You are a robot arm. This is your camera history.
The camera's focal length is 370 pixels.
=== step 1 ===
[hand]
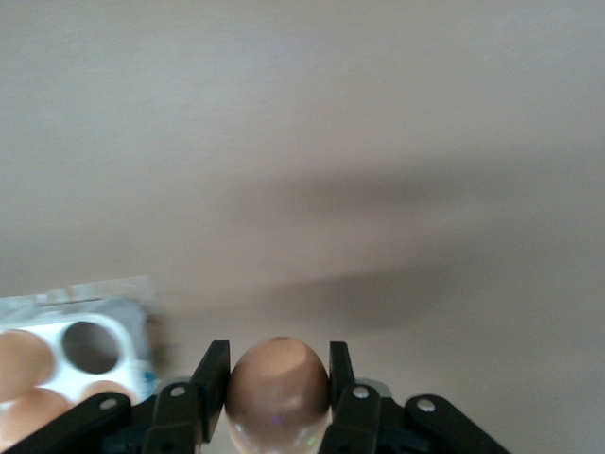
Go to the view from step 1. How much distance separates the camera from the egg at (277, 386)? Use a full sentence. As far as I can tell, the egg at (277, 386) is 142 millimetres from the camera.
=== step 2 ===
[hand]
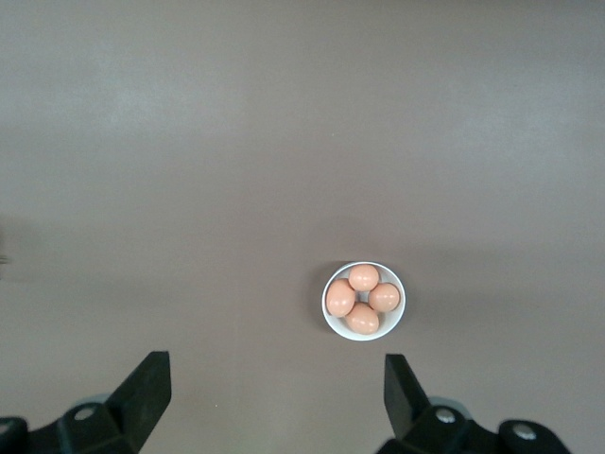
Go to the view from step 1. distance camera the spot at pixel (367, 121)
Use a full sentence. The spot at pixel (367, 121) lies at roughly 240 millimetres from the camera.
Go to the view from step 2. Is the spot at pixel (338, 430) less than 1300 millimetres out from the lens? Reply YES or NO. YES
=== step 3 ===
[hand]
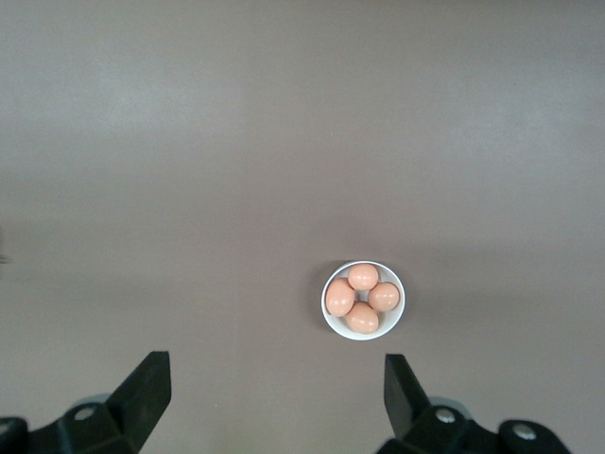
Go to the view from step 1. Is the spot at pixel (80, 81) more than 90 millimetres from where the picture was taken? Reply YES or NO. YES
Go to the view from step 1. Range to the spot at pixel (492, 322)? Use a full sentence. The distance from the camera to the spot at pixel (492, 322) is 275 millimetres.
